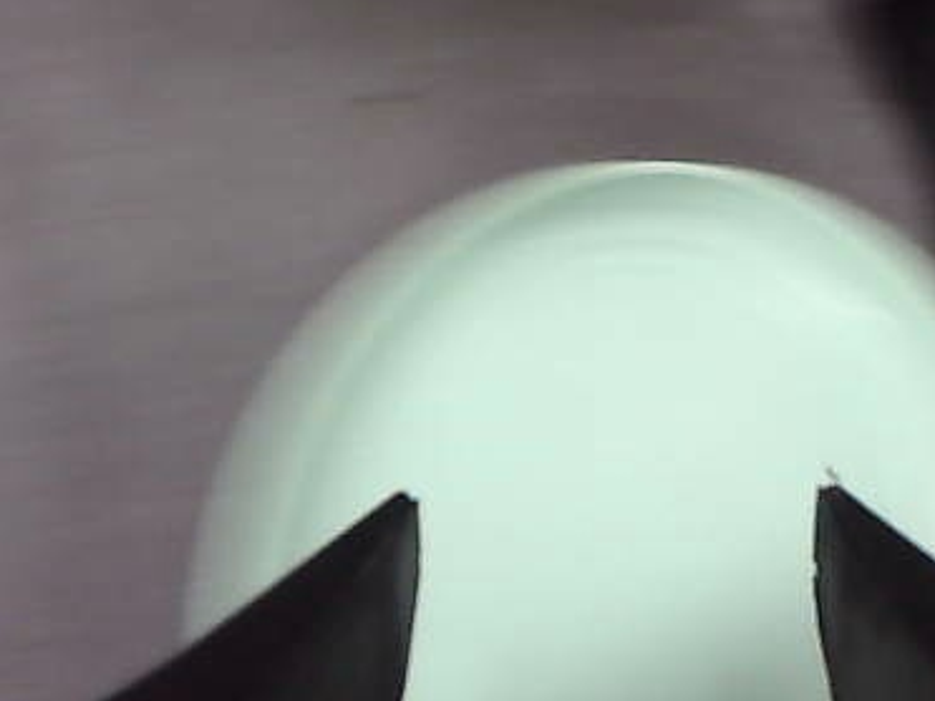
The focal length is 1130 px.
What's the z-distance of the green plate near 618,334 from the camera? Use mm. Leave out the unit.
284
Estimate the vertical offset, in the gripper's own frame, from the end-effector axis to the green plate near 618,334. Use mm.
49 down
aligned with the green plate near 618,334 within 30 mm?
no
